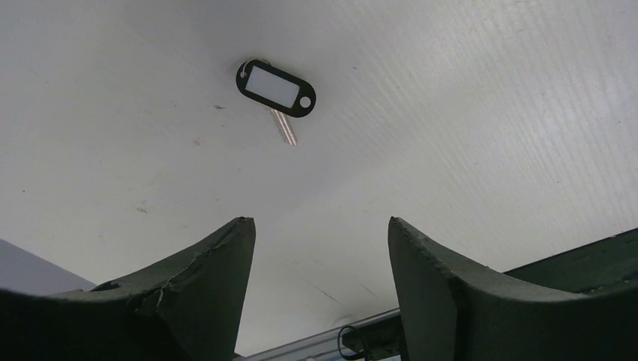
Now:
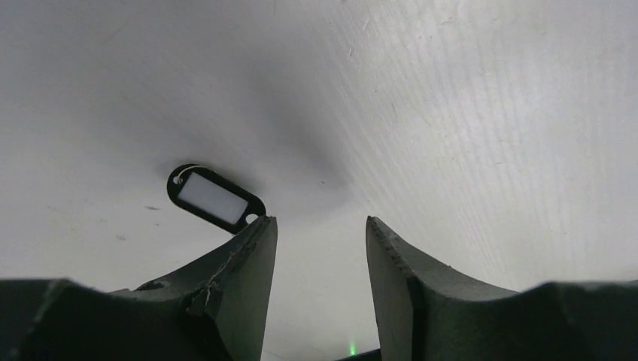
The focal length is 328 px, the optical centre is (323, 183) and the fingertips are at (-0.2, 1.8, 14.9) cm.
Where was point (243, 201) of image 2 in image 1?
[295, 85]
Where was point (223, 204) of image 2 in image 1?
[280, 91]
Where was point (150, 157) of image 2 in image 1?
[222, 55]
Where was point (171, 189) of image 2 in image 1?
[239, 82]
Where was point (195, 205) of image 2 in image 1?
[258, 94]
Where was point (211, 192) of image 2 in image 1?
[269, 82]
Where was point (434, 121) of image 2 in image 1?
out of view
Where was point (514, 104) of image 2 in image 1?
out of view
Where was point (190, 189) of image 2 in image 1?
[253, 81]
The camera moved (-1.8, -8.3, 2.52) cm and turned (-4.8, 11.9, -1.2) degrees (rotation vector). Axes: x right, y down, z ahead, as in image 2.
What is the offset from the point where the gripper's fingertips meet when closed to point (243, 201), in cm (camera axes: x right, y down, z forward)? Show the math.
Same point in image 1: (295, 85)
Lens distortion: small
With the camera's turn undone = (295, 85) rotated by (4.8, -11.9, 1.2) degrees = (225, 48)
Shift in y = 48 - 201 = -153 px
Pixels from centre = 48 - 183 = -135 px
Depth = (focal length * move down - pixels from centre * move ahead) / shift = (328 * (-8.3) - (-135) * 2.52) / (-153) = (-2722.4 - (-340.2)) / (-153) = -2382.2 / (-153) = 15.6 cm
Right of the camera = (x - centre x) * depth / focal length = (243 - 323) * 15.6 / 328 = -3.8 cm
Down from the camera = (y - centre y) * depth / focal length = (201 - 183) * 15.6 / 328 = 0.9 cm
Offset = (right, down, depth) - fingertips = (-3.8, 0.9, 15.6) - (-0.2, 1.8, 14.9) = (-3.6, -0.9, 0.7) cm
Between the fingers? maybe
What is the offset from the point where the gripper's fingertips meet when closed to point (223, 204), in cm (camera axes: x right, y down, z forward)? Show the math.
Same point in image 1: (280, 91)
Lens distortion: small
With the camera's turn undone = (280, 91) rotated by (4.8, -11.9, 1.2) degrees = (208, 53)
Shift in y = 53 - 204 = -151 px
Pixels from centre = 53 - 183 = -130 px
Depth = (focal length * move down - pixels from centre * move ahead) / shift = (328 * (-8.3) - (-130) * 2.52) / (-151) = (-2722.4 - (-327.6)) / (-151) = -2394.8 / (-151) = 15.9 cm
Right of the camera = (x - centre x) * depth / focal length = (223 - 323) * 15.9 / 328 = -4.8 cm
Down from the camera = (y - centre y) * depth / focal length = (204 - 183) * 15.9 / 328 = 1.0 cm
Offset = (right, down, depth) - fingertips = (-4.8, 1.0, 15.9) - (-0.2, 1.8, 14.9) = (-4.6, -0.8, 1.0) cm
Between the fingers? maybe
